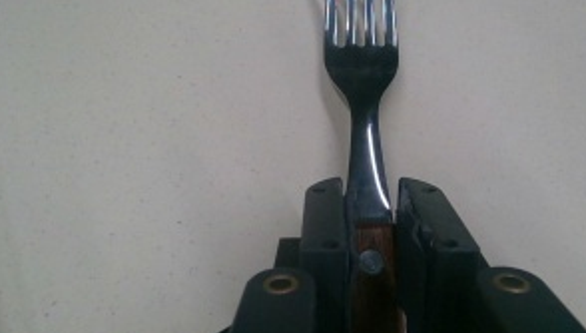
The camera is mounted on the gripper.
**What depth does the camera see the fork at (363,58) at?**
135 millimeters

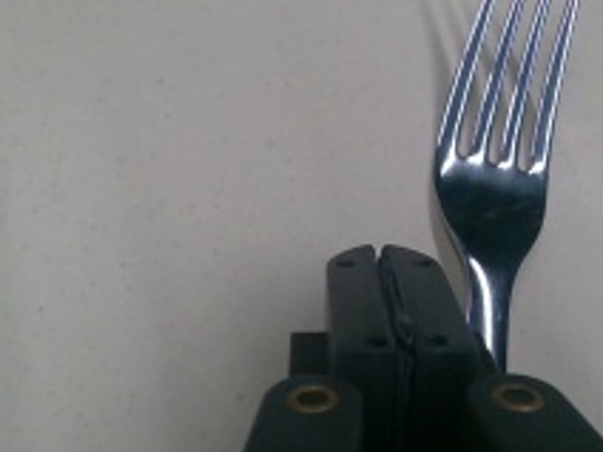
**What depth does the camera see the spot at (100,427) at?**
103 millimeters

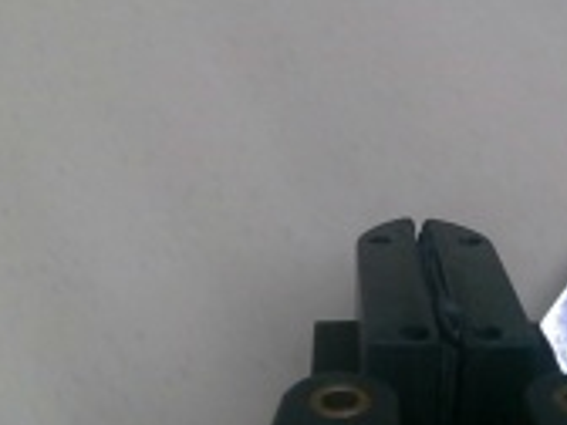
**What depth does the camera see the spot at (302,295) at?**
114 millimeters

